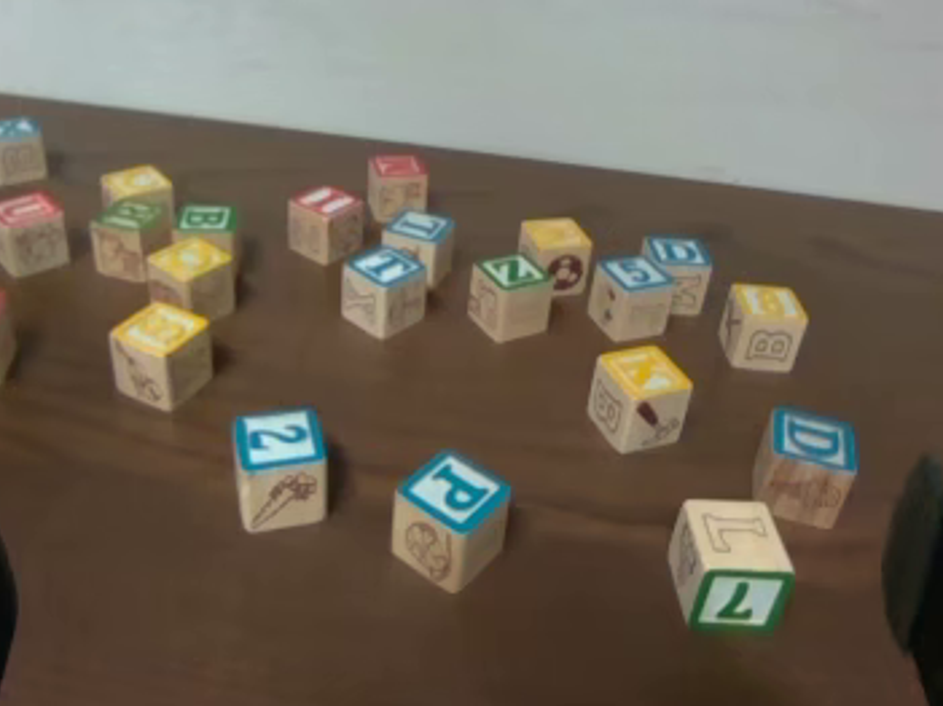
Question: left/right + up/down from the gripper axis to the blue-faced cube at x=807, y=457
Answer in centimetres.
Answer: The gripper should go 13.5 centimetres right and 12.5 centimetres down.

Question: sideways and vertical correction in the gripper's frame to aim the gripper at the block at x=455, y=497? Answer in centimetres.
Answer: To line the gripper up with the block at x=455, y=497 in its own frame, it should move 0.3 centimetres right and 11.8 centimetres down.

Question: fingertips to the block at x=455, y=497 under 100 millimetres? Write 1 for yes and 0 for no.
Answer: 0

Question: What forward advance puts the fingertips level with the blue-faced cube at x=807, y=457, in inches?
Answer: Roughly 7.8 inches ahead of the tips.

